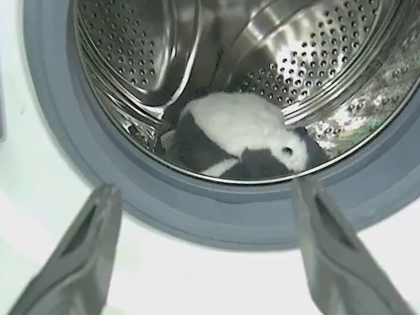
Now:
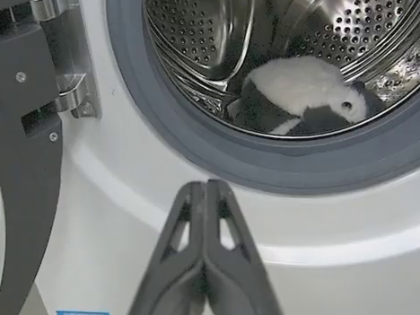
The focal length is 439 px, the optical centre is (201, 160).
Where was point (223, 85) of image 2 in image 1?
[159, 113]
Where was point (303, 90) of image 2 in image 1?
[244, 129]
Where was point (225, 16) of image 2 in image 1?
[168, 40]
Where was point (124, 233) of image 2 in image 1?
[20, 280]
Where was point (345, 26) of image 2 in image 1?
[289, 67]
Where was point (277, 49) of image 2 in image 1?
[220, 82]
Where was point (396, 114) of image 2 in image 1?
[341, 167]
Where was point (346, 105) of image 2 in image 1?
[287, 151]
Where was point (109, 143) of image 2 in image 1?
[12, 170]
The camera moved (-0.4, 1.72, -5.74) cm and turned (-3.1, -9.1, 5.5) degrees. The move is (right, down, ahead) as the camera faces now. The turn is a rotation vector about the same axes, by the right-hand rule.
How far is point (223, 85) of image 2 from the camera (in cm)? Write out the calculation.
Same point in image 1: (159, 113)
Lens distortion: small
Without the rotation = (159, 113) rotated by (3.1, 9.1, -5.5) degrees = (223, 90)
Parallax in y = 90 - 85 = 5 px, too small to triangulate
Depth by eye ≈ 77.9 cm
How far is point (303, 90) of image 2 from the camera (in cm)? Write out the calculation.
Same point in image 1: (244, 129)
Lens distortion: small
Without the rotation = (244, 129) rotated by (3.1, 9.1, -5.5) degrees = (312, 96)
Parallax in x = 312 - 303 = 9 px, too small to triangulate
Depth by eye ≈ 58.4 cm
